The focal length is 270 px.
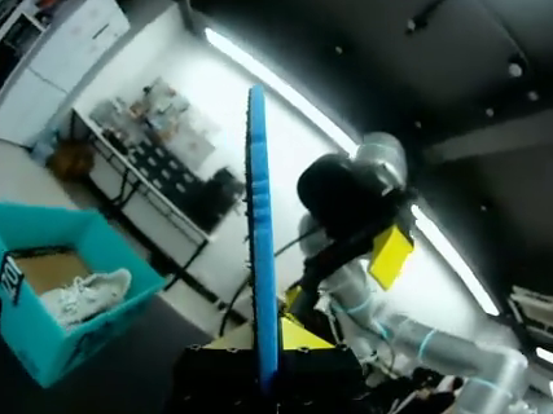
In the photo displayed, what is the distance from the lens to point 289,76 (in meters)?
2.799

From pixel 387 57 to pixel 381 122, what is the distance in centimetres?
83.4

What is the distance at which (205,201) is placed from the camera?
2.727 metres

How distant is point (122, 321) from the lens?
481 millimetres

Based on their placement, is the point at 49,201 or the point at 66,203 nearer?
the point at 49,201

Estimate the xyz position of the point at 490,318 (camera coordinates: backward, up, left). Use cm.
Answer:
(-351.8, -197.8, -388.0)

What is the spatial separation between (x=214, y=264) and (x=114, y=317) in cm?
275.6

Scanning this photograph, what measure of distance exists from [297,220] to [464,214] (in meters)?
2.350

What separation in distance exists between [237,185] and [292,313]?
258.7 centimetres

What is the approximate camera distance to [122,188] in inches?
114.72

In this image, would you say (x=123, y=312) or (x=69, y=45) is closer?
(x=123, y=312)

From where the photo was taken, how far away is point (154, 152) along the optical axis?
266.6 cm

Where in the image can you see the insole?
[262,236]

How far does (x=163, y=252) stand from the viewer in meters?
3.057

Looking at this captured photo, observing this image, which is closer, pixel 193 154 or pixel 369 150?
pixel 369 150

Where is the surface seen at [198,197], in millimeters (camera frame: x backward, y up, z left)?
(-2721, 102, 793)

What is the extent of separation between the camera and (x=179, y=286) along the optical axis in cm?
294.5

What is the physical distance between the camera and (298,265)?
3.155 metres
